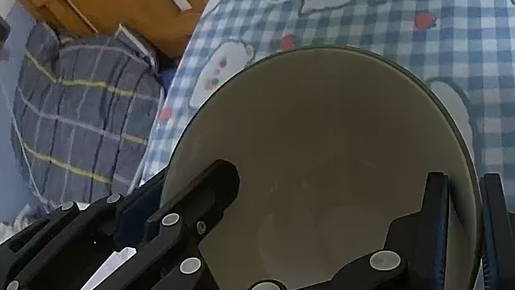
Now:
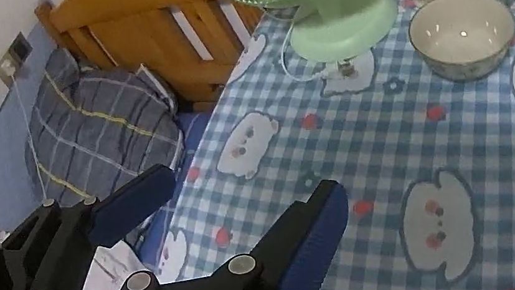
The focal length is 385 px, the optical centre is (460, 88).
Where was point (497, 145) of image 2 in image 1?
[495, 50]
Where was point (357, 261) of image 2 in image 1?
hidden
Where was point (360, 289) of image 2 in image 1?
hidden
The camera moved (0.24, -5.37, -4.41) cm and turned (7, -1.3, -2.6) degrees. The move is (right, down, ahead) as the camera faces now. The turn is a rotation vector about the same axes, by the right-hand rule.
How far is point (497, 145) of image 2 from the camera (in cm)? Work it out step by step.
In image 1: (495, 50)
Lens distortion: small
With the camera's turn undone = (495, 50) rotated by (-7, 1.3, 2.6) degrees = (504, 99)
Shift in y = 99 - 145 = -46 px
Pixels from centre = 99 - 88 = 11 px
Depth = (focal length · move down - pixels from centre · move ahead) / shift = (385 · (-5.37) - 11 · (-4.41)) / (-46) = (-2067.45 - (-48.51)) / (-46) = -2018.94 / (-46) = 43.9 cm
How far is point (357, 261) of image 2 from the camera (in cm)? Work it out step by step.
In image 1: hidden, so can't triangulate
Estimated depth ≈ 35.4 cm
